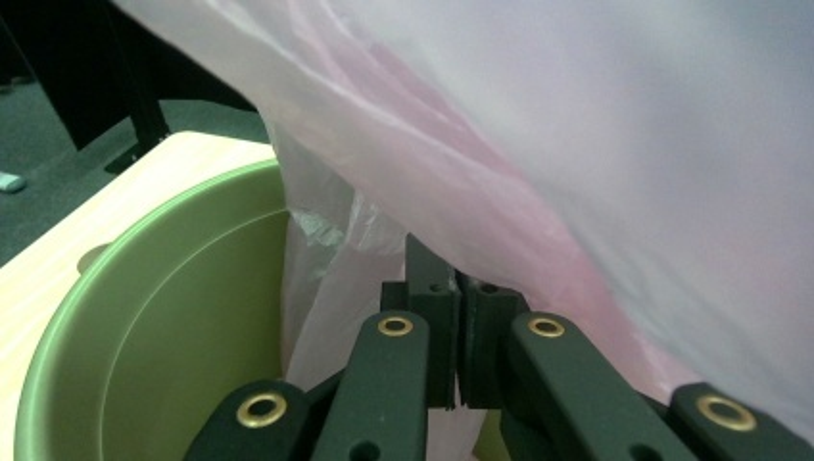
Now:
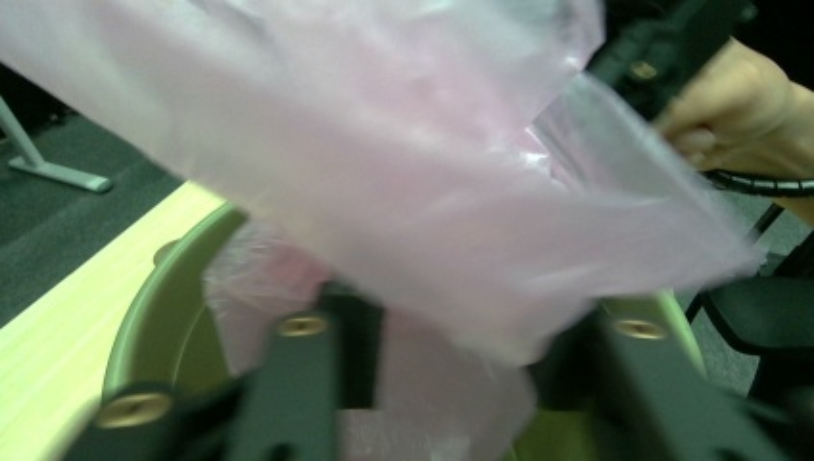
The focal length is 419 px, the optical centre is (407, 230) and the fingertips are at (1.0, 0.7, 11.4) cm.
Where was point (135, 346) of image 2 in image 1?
[57, 366]
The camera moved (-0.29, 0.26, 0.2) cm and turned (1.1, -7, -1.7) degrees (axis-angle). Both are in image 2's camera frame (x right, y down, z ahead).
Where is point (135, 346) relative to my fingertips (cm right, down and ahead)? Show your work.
Same point in image 1: (57, 366)
Lens distortion: small
With the camera's turn undone = (57, 366) rotated by (-1.1, 7, 1.7) degrees = (131, 354)
Parallax in y = 354 - 346 = 8 px, too small to triangulate
Estimated depth: about 15.2 cm
Right of the camera: about -10.0 cm
Down from the camera: about 4.3 cm
Offset = (right, down, depth) - fingertips = (-10.0, 4.3, 15.2) - (1.0, 0.7, 11.4) = (-11.0, 3.6, 3.8) cm
If I closed now, would that point be between the fingertips? no
